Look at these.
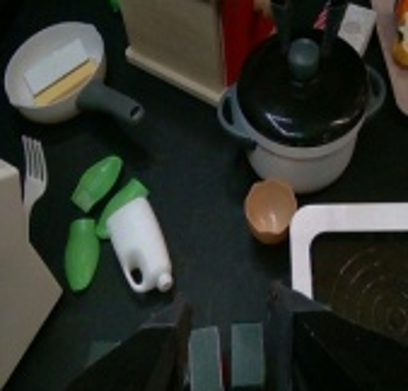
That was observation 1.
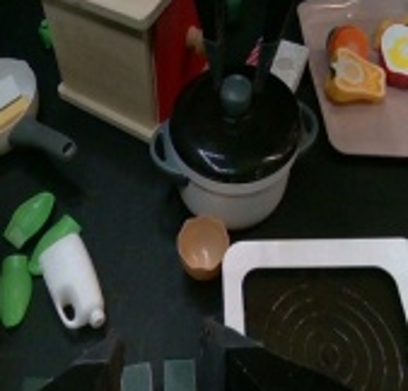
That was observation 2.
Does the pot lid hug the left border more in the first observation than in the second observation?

no

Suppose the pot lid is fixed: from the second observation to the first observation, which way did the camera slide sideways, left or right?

left

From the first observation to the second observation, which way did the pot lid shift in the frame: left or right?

left

